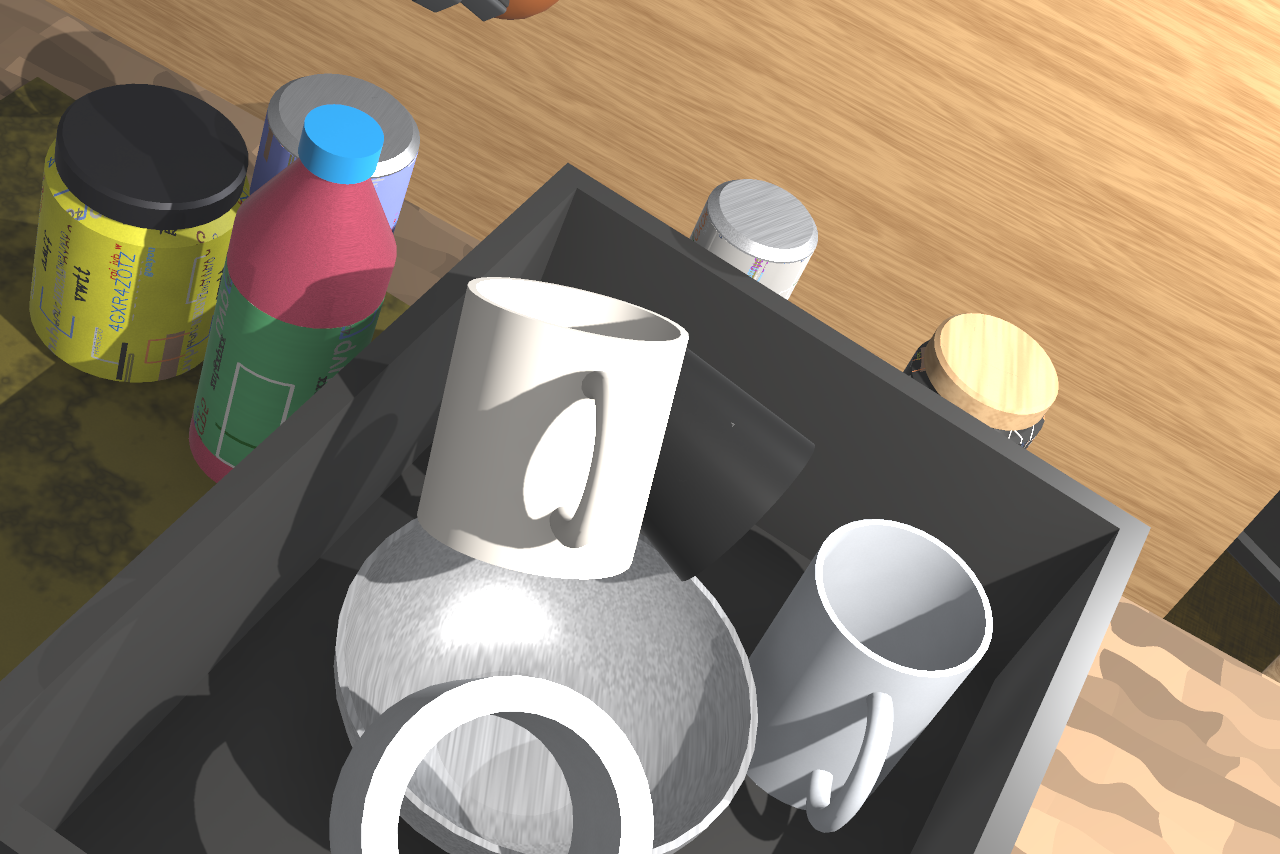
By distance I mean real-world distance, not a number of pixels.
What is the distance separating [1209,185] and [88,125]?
2.298 ft

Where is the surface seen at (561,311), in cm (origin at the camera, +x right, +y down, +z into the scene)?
(-3.0, -4.4, 68.7)

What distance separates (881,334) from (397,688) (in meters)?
0.653

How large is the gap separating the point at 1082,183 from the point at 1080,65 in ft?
0.272

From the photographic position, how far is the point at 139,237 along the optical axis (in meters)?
0.725

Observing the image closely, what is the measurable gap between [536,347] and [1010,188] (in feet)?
2.106

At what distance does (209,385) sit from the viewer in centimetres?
74.3

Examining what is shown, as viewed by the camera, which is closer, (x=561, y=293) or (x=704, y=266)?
(x=561, y=293)

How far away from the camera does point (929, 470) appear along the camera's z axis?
0.787 meters

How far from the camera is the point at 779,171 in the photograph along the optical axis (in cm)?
123.6

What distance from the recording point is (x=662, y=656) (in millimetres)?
753

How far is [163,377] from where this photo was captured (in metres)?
0.791

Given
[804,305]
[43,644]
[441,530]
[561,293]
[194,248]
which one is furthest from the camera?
[804,305]

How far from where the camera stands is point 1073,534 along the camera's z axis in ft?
2.527

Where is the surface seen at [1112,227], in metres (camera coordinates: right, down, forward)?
(0.307, -0.130, 1.164)

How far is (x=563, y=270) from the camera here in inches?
32.34

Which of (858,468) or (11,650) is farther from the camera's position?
(858,468)
